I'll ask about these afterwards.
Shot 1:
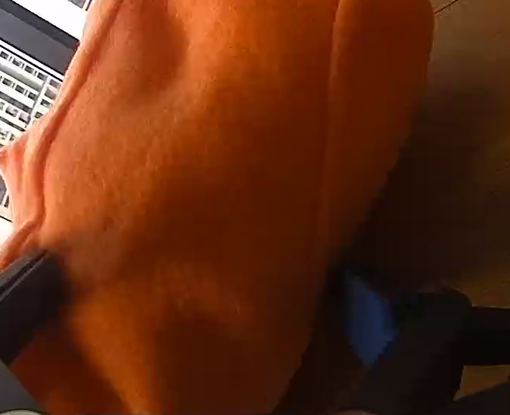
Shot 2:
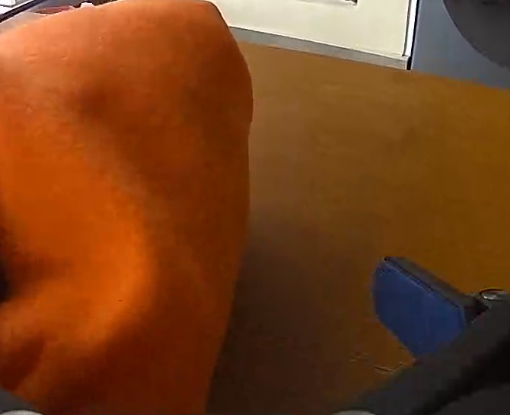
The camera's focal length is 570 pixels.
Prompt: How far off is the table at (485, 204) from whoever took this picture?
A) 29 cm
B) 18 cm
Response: A

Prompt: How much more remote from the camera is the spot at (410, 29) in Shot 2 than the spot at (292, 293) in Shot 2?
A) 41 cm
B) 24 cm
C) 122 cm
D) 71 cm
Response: C

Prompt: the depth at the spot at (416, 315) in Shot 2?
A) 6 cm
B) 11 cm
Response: B

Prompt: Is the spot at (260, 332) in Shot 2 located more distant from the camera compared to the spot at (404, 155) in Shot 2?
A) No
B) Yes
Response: A

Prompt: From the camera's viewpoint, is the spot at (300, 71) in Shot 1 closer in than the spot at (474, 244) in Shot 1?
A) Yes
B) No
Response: A

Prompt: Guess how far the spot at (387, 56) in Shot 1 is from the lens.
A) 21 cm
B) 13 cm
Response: B

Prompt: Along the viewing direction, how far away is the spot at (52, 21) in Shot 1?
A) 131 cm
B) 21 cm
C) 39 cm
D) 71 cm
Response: A

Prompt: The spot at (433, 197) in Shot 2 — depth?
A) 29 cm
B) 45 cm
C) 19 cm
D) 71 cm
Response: A

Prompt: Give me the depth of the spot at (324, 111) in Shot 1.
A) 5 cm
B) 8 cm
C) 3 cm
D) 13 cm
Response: D

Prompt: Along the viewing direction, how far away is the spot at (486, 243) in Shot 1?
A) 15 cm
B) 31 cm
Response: A

